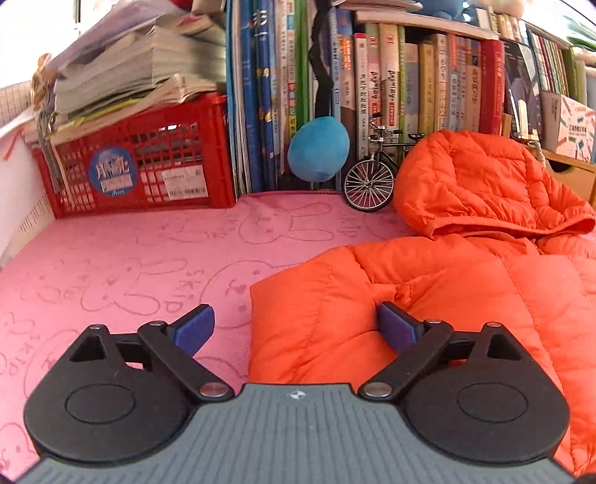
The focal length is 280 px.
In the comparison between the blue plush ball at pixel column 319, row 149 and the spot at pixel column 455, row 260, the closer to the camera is the spot at pixel column 455, row 260.
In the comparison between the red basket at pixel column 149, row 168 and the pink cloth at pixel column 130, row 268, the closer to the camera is the pink cloth.
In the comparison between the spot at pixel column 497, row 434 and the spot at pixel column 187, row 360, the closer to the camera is the spot at pixel column 497, row 434.
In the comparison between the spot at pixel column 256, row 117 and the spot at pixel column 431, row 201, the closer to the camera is the spot at pixel column 431, row 201.
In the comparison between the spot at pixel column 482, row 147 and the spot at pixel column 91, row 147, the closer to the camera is the spot at pixel column 482, row 147.
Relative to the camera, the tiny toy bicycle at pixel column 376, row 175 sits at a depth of 0.308 metres.
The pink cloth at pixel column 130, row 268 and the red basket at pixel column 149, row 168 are 0.153 metres apart.
